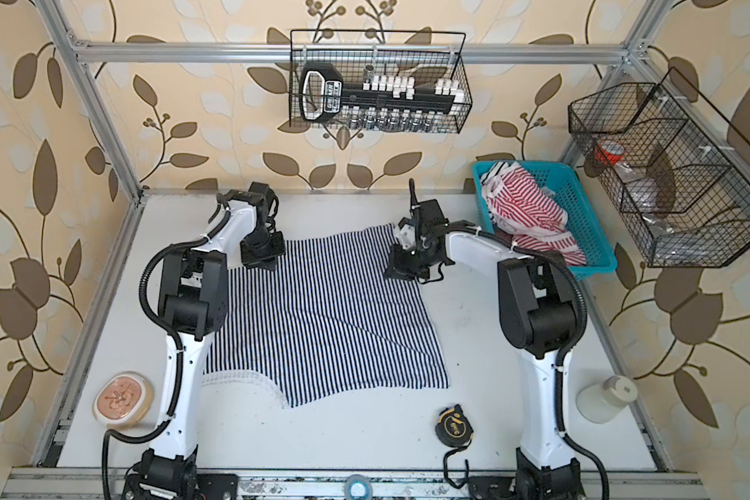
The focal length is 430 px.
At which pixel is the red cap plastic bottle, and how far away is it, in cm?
(607, 150), 89.5 cm
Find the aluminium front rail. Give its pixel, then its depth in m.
(292, 499), 0.767 m
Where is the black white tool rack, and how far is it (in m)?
(376, 103), 0.858 m
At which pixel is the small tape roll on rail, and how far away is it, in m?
(359, 491), 0.765 m
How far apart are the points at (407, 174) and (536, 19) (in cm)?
46.9
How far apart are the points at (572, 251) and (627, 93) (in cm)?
36.1
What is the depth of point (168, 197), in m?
1.23
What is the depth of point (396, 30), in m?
0.91
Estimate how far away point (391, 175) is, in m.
1.21
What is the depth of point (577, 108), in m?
0.87
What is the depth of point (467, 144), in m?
1.14
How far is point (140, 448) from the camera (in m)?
0.67
